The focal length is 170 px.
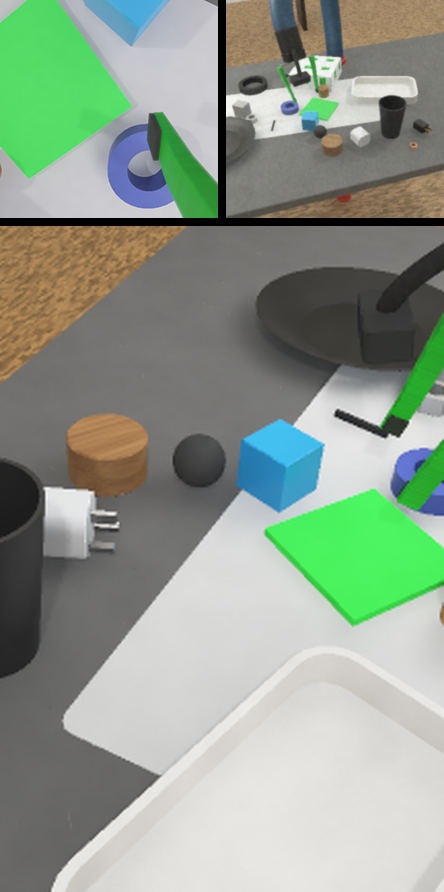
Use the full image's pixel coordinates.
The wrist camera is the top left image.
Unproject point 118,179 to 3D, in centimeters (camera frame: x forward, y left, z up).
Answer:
(12.1, -0.7, -5.1)

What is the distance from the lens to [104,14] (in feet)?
0.341

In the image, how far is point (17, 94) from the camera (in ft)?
0.417

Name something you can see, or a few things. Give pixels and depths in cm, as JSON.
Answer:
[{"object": "tile", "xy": [40, 86], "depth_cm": 12.5}]

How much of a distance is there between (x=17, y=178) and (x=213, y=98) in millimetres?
173

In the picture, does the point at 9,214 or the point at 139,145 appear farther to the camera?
the point at 9,214

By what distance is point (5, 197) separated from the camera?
0.149m

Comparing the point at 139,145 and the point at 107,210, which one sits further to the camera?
the point at 107,210

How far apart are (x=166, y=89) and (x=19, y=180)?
143mm

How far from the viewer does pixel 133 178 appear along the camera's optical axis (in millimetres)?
132

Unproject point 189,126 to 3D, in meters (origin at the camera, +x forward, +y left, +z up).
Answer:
(0.132, -0.065, -0.014)

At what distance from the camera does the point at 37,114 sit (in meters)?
0.129

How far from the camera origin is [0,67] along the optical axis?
4.89 inches

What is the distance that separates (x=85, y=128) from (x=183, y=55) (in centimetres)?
9.2

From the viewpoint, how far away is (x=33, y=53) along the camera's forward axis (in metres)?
0.122

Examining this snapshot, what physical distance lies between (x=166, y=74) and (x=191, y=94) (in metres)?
0.025

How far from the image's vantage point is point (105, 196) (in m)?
0.145
